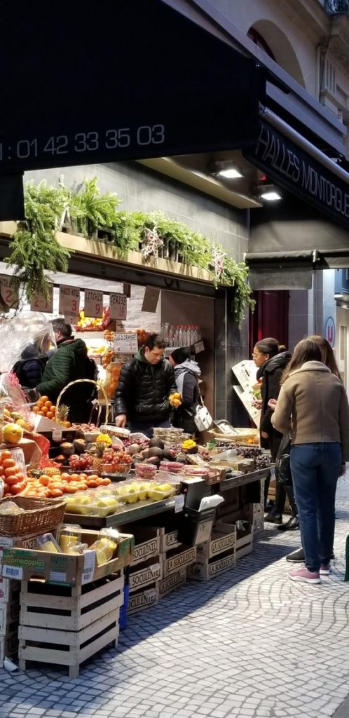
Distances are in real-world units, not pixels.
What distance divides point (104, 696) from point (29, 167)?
294cm

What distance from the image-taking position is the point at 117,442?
7027 mm

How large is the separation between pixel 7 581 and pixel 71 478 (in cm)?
159

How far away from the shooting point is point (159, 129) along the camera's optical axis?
13.8 feet

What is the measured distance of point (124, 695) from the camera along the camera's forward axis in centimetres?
406

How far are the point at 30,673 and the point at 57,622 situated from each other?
32cm

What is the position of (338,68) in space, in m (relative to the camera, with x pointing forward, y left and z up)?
(16.84, -3.52, 6.24)

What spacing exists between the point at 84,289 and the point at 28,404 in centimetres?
246

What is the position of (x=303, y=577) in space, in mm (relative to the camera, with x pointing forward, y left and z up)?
(6340, -1040, -1766)

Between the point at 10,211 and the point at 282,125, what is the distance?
1.74 metres

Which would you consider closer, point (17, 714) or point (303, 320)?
point (17, 714)

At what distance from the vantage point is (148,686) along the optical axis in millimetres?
4195

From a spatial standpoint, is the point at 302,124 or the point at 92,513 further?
the point at 302,124

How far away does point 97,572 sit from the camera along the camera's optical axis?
4.44m

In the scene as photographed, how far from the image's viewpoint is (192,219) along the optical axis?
10.9 meters

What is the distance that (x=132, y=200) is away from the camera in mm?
9445

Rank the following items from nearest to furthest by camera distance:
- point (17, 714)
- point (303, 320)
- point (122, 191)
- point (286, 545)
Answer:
point (17, 714) < point (286, 545) < point (122, 191) < point (303, 320)

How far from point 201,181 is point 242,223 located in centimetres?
199

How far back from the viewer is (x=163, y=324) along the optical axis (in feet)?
37.4

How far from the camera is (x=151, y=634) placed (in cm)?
504

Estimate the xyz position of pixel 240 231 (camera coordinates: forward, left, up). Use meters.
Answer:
(12.27, -1.04, 2.00)

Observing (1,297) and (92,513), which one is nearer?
(92,513)

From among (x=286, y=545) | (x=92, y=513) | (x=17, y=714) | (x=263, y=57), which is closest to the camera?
(x=17, y=714)
